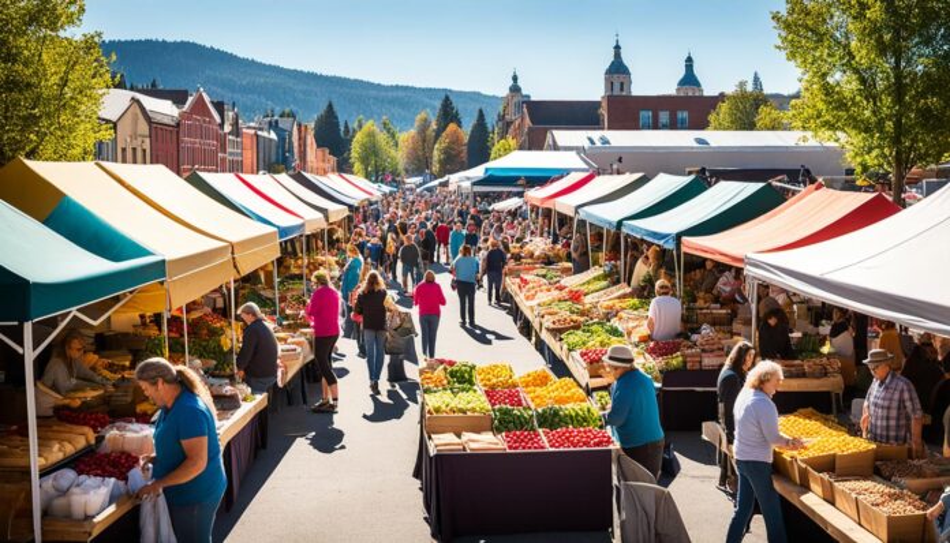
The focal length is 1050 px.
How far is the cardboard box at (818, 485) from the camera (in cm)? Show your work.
Opposite edges: (807, 467), (833, 502)
Real size ≈ 32.3 cm
Apparent size = sqrt((833 - 807)^2 + (502 - 467)^2) = 44 px
Depth = focal length * real size / apparent size = 1050 * 32.3 / 44 = 770.8 cm
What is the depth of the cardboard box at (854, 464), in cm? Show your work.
Opposite edges: (834, 462), (874, 462)
Real size ≈ 30.8 cm
Apparent size = 874 - 834 = 40 px
Depth = focal length * real size / apparent size = 1050 * 30.8 / 40 = 808.5 cm
